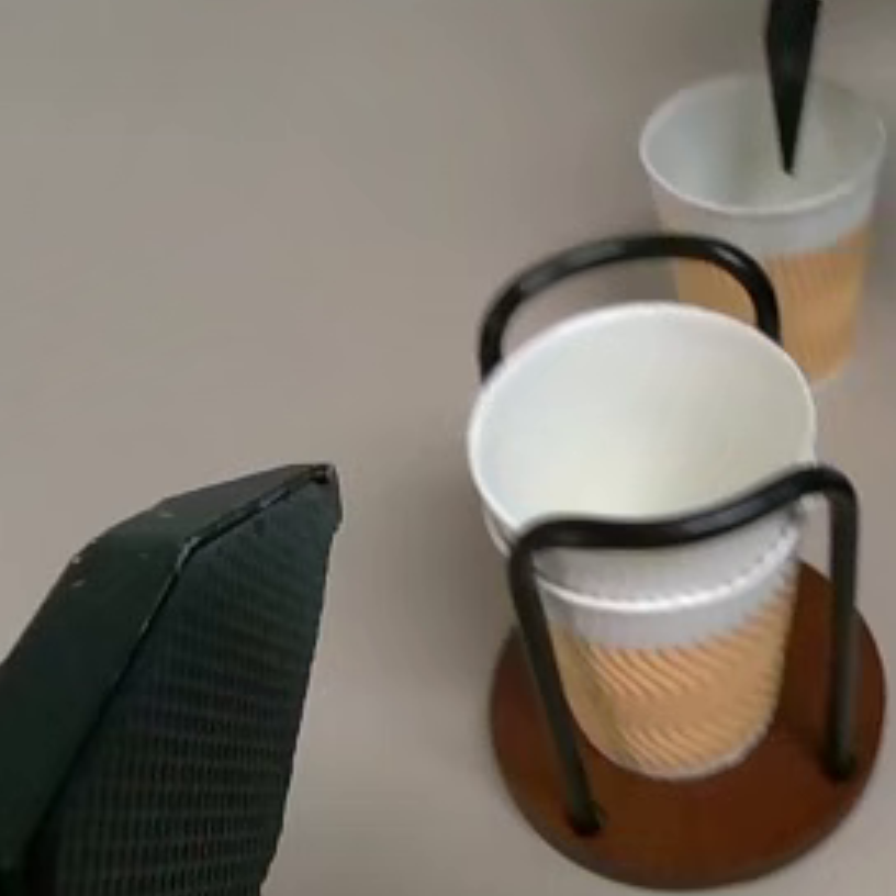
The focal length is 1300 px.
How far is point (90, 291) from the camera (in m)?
0.483
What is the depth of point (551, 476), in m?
0.298
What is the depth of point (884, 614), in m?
0.356
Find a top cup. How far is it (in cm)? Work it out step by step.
Pixel: (709, 143)
Endpoints: (689, 88), (865, 271)
Size in pixels = sqrt((865 - 689)**2 + (271 - 88)**2) = 254 px
Real size ~ 7.7 cm
Distance = focal length * real size / size in pixels = 1300 * 7.7 / 254 = 39.4 cm
